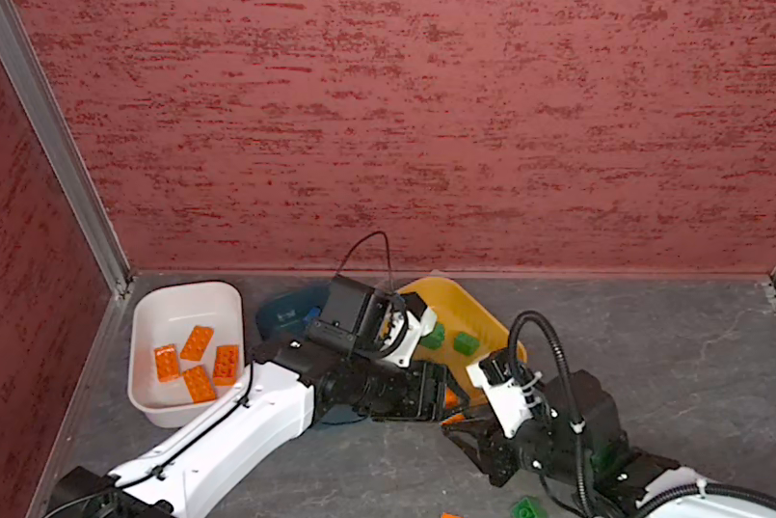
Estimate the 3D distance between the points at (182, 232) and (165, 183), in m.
0.104
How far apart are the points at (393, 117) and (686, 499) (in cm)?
67.7
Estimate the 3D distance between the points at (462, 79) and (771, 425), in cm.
68.3
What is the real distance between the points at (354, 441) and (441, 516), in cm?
17.5
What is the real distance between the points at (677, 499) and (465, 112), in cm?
63.6
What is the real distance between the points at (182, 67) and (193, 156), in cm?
15.3
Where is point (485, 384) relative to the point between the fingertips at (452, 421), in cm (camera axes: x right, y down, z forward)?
3.2, -5.1, -9.5
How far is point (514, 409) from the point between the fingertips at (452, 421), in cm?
11.4
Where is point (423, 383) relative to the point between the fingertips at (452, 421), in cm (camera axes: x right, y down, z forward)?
-3.6, -5.3, -10.6
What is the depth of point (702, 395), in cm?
107.9
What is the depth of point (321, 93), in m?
0.989
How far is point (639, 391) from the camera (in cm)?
109.1
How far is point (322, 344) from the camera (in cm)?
69.3
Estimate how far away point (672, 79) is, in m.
0.970
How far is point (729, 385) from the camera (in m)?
1.100
